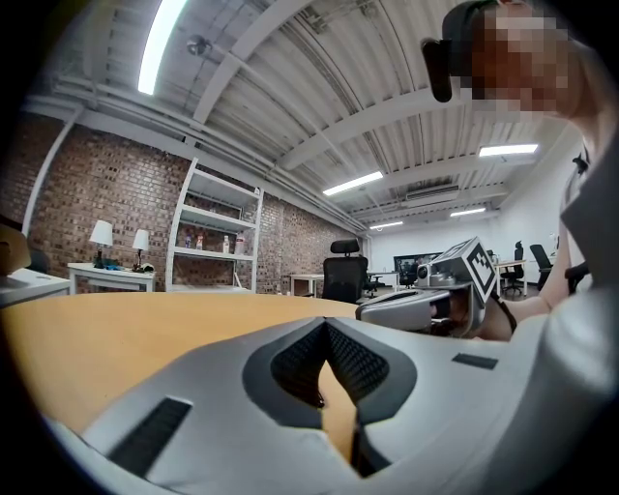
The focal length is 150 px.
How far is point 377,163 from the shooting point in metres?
2.68

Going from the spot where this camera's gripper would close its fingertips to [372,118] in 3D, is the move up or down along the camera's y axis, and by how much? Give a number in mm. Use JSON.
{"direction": "up", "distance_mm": 1677}

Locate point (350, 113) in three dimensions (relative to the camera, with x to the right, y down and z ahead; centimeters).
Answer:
(41.3, -185.2, 166.6)

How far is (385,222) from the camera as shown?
5.22 m

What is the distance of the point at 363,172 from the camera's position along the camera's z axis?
9.775 feet

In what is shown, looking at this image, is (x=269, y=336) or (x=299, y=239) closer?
(x=269, y=336)

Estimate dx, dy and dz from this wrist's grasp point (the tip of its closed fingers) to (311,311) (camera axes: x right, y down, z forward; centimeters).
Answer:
(-4.1, 18.1, 35.4)

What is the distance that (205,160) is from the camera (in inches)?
70.14

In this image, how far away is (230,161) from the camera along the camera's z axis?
2135 mm

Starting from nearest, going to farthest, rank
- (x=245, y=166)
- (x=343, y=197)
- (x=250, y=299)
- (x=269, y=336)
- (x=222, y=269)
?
(x=269, y=336), (x=250, y=299), (x=222, y=269), (x=245, y=166), (x=343, y=197)

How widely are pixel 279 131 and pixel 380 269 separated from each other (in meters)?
5.32

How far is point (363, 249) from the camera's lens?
18.107 feet

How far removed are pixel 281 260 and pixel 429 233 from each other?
5.14 meters

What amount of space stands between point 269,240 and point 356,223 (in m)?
3.43

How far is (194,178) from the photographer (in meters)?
1.30

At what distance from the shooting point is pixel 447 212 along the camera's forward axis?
14.172 ft

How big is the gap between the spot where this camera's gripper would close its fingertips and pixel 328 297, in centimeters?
154.5

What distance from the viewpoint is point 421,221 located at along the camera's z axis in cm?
482.2

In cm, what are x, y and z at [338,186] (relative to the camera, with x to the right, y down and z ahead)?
(31.1, -107.1, 265.2)

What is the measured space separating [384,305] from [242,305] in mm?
559

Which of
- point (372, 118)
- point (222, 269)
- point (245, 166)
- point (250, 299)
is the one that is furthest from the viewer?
point (245, 166)

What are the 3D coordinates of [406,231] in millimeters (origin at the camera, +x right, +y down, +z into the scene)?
(3211, -412, 5061)

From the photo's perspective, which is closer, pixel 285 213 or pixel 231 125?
pixel 231 125

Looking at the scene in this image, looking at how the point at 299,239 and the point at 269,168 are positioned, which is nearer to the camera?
the point at 269,168

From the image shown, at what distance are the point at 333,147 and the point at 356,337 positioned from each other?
2.38 meters

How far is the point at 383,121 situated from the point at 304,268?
3257 millimetres

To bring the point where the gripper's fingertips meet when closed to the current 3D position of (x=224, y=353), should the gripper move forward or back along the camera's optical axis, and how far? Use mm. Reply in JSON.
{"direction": "back", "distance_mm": 51}
